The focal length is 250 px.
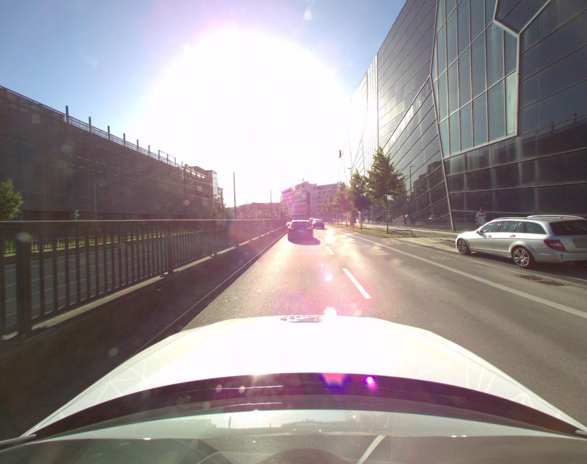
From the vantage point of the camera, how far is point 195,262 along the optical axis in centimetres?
560

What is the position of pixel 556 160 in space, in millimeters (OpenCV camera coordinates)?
(11836, -3194, 11099)

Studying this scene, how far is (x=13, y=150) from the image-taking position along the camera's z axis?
4158 cm

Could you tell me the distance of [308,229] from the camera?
16994 millimetres

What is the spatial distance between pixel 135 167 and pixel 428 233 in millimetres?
76467

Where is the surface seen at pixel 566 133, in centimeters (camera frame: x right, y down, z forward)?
(1186, -422, 1064)

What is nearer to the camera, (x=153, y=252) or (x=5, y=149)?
(x=153, y=252)

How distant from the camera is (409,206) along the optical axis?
27.2 m

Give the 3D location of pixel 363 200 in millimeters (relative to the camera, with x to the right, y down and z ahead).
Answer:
(8372, -3759, 29992)

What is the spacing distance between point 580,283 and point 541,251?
151 cm

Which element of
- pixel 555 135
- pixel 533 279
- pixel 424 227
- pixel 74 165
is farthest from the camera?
pixel 74 165

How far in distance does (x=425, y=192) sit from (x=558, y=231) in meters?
17.9

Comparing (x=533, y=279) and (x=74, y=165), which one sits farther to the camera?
(x=74, y=165)

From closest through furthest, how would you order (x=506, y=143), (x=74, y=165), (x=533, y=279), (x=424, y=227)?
(x=533, y=279) < (x=506, y=143) < (x=424, y=227) < (x=74, y=165)

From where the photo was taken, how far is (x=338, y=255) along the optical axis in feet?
32.2

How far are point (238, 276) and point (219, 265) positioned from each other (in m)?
0.86

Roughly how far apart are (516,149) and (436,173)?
26.2 feet

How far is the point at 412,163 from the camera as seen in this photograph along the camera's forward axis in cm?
2584

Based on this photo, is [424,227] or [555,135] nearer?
[555,135]

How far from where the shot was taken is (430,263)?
26.2 feet

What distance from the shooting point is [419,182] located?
2438cm

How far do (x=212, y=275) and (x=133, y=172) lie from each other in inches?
3127

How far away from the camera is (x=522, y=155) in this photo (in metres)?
12.8
